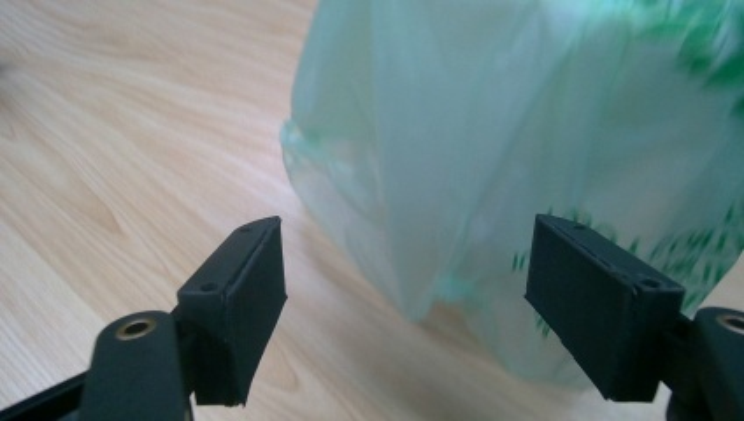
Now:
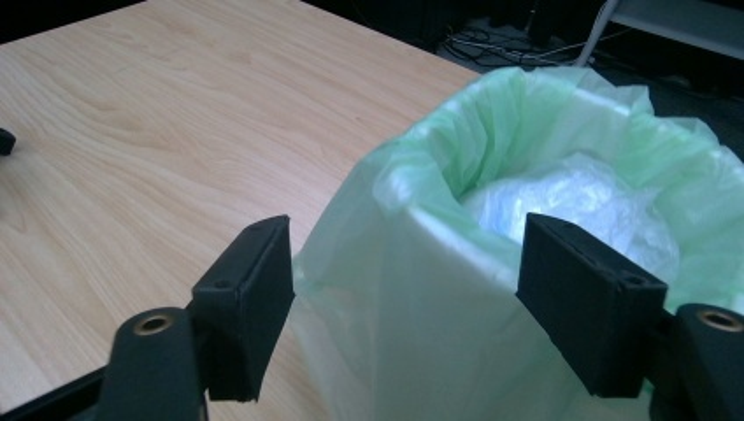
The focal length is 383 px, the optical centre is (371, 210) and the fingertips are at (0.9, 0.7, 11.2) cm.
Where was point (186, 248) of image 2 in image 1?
[179, 143]
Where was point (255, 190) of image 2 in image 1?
[247, 89]
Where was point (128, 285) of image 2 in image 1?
[124, 180]
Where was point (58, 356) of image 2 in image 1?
[59, 245]
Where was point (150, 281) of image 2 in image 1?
[144, 175]
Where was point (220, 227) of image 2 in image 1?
[214, 123]
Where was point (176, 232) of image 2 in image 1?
[169, 131]
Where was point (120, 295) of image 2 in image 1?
[116, 190]
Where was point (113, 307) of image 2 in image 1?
[109, 201]
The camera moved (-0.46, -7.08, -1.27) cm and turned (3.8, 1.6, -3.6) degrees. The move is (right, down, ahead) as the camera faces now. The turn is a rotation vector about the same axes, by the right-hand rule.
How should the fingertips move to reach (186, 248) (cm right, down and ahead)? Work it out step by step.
Same point in image 1: (179, 143)
Lens distortion: small
Without the rotation = (179, 143) rotated by (-3.8, -1.6, 3.6) degrees = (171, 156)
Shift in y = 156 - 248 = -92 px
Pixels from centre = 156 - 210 = -54 px
Depth = (focal length × move down - pixels from centre × move ahead) / shift = (383 × (-7.08) - (-54) × (-1.27)) / (-92) = (-2711.64 - 68.58) / (-92) = -2780.22 / (-92) = 30.2 cm
Right of the camera = (x - centre x) × depth / focal length = (186 - 371) × 30.2 / 383 = -14.6 cm
Down from the camera = (y - centre y) × depth / focal length = (248 - 210) × 30.2 / 383 = 3.0 cm
From the fingertips = (right, down, depth) - fingertips = (-14.6, 3.0, 30.2) - (0.9, 0.7, 11.2) = (-15.5, 2.3, 19.0) cm
Would the fingertips close on that exact spot? no
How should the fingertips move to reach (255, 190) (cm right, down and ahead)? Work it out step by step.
Same point in image 1: (247, 89)
Lens distortion: small
Without the rotation = (247, 89) rotated by (-3.8, -1.6, 3.6) degrees = (245, 108)
Shift in y = 108 - 190 = -82 px
Pixels from centre = 108 - 210 = -102 px
Depth = (focal length × move down - pixels from centre × move ahead) / shift = (383 × (-7.08) - (-102) × (-1.27)) / (-82) = (-2711.64 - 129.54) / (-82) = -2841.18 / (-82) = 34.6 cm
Right of the camera = (x - centre x) × depth / focal length = (255 - 371) × 34.6 / 383 = -10.5 cm
Down from the camera = (y - centre y) × depth / focal length = (190 - 210) × 34.6 / 383 = -1.8 cm
From the fingertips = (right, down, depth) - fingertips = (-10.5, -1.8, 34.6) - (0.9, 0.7, 11.2) = (-11.4, -2.5, 23.4) cm
Would the fingertips close on that exact spot? no
